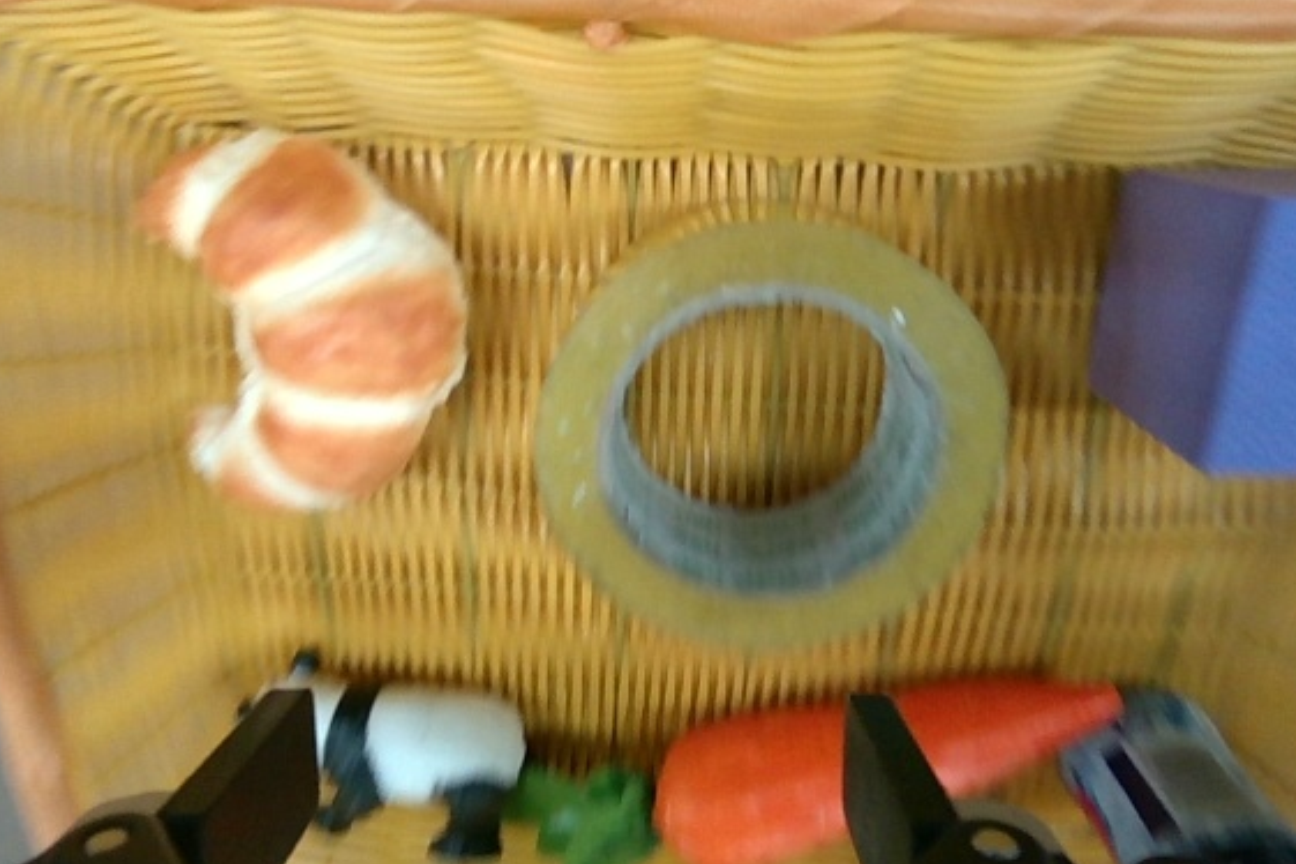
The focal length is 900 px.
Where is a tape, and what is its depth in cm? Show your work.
Pixel: (816, 569)
Endpoints: (537, 435), (1003, 435)
Apparent size = 1003 - 537 = 466 px
Actual size ≈ 11.1 cm
Depth = focal length × actual size / apparent size = 900 × 11.1 / 466 = 21.4 cm
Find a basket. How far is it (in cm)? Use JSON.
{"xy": [964, 118], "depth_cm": 21.2}
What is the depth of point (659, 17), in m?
0.181
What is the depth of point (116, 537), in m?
0.255
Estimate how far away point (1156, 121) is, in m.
0.208
